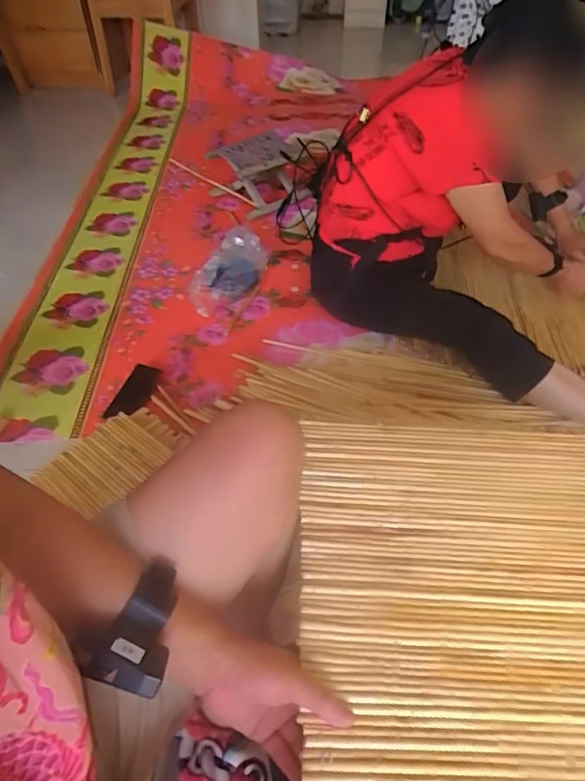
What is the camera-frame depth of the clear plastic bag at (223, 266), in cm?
136.2
